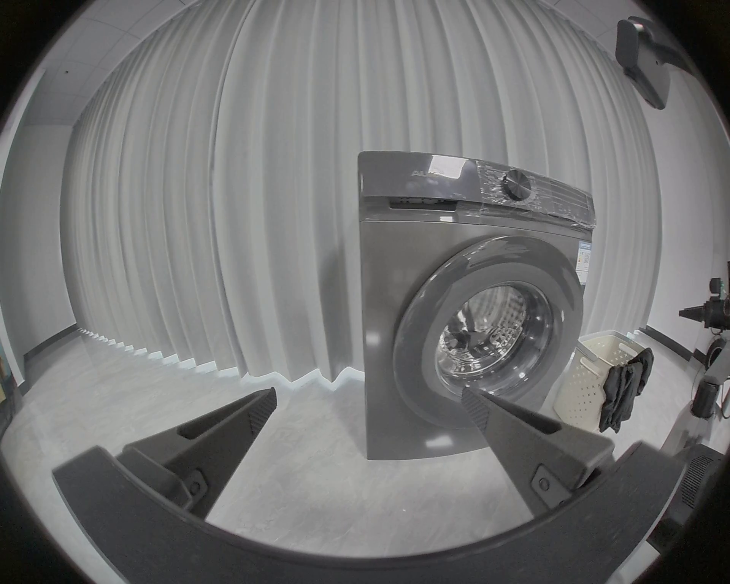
Input: Between point (413, 357) and point (449, 212), which is at greater depth?
Output: point (413, 357)
Input: What depth does the camera see point (288, 127) at? Report lengths in cm. A rough figure will do.
Output: 61 centimeters
Input: depth from camera for point (345, 230)
Report lengths in cm. A rough figure will do.
Output: 79 centimeters
Input: If I'm looking through this camera, how far away is point (456, 413)? Report lengths in cm. A rough figure will do.
Output: 42 centimeters
Input: I'm wondering how far point (288, 127) is from point (189, 295). Report lengths in cm. A rough figure will do.
Output: 95 centimeters
